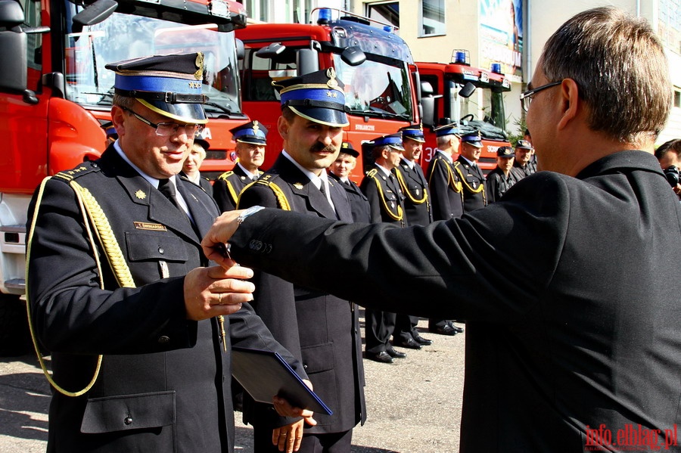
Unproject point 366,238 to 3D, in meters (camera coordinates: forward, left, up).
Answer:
(1.45, -0.05, -0.02)

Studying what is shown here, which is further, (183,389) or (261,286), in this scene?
(261,286)

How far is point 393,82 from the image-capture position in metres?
10.0

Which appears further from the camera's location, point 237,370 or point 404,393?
point 404,393

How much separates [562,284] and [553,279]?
2 cm

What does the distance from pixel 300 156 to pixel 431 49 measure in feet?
68.0

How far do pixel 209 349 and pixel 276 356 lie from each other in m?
0.23

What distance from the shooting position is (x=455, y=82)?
12.2 meters

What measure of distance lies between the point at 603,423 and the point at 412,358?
18.7 ft

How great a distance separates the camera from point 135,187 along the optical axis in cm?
228

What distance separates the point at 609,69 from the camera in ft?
4.89

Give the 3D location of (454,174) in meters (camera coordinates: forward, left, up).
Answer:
(9.44, -1.52, 0.70)

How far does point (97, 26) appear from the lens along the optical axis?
5.91 m

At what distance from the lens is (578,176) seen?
156 centimetres

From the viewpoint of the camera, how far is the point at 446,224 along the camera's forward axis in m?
1.44

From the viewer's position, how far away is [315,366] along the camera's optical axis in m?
3.13

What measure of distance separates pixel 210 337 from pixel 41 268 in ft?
1.89

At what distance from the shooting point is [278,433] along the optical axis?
2.79 m

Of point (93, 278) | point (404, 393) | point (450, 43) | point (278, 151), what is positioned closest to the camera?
point (93, 278)

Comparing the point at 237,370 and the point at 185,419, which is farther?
the point at 237,370

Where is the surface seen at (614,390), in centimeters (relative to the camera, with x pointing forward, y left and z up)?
(141, -54, -33)

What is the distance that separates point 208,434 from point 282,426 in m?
0.57

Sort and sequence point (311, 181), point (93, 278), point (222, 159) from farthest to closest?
point (222, 159)
point (311, 181)
point (93, 278)
